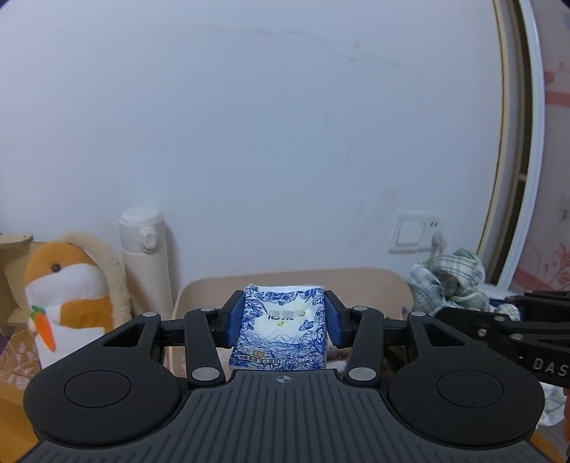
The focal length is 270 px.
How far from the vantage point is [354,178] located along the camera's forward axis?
17.22 inches

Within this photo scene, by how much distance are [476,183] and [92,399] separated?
0.769 meters

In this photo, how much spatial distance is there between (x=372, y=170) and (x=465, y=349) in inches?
16.54

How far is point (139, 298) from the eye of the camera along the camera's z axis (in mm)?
320

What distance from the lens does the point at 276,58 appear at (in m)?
0.328

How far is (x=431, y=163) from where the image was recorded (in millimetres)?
482

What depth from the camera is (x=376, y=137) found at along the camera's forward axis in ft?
1.388

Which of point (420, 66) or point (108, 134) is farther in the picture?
point (420, 66)

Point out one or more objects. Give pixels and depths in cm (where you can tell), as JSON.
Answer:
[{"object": "cream thermos", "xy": [145, 264], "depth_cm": 30.6}, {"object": "beige bin", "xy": [213, 288], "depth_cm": 30.2}, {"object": "scrunchie", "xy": [448, 281]}, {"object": "carrot", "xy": [44, 331]}, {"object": "blue-and-white tissue pack", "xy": [281, 332], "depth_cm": 11.7}]

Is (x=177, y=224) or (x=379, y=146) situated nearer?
(x=177, y=224)

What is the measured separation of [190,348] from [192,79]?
35.3 centimetres

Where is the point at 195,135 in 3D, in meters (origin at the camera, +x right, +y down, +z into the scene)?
(-0.122, -0.135, 0.336)

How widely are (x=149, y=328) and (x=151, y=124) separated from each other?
322mm

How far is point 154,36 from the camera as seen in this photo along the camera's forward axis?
0.857 ft

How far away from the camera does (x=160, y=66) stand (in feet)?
0.930

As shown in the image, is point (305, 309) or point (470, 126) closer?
point (305, 309)

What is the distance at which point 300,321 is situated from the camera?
0.121 m

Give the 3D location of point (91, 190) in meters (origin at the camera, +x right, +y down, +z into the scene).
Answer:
(-0.281, -0.062, 0.308)
